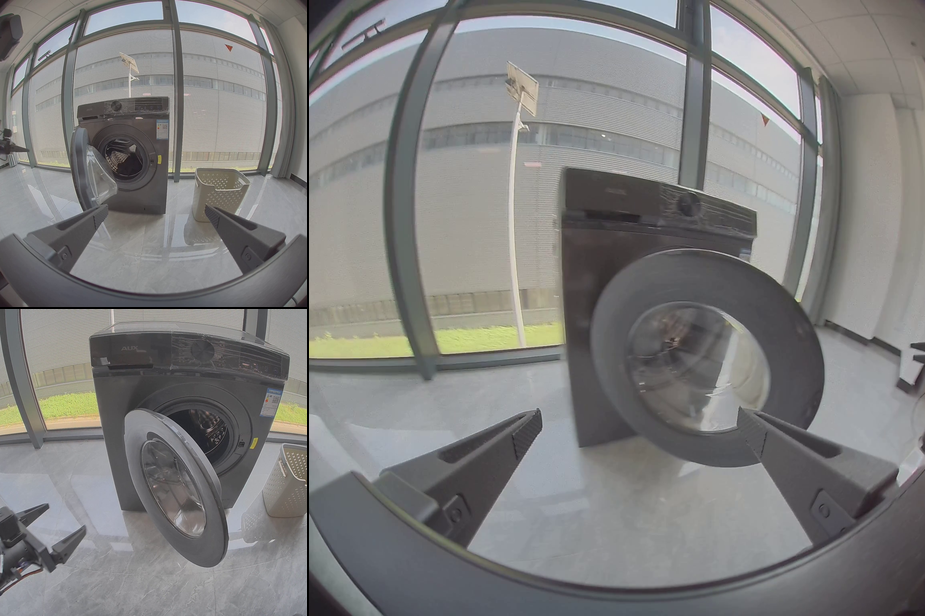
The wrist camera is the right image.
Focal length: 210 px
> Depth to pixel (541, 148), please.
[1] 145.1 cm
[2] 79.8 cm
2
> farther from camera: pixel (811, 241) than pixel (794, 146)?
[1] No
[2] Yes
2
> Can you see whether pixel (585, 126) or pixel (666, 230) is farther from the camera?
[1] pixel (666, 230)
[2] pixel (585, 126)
2
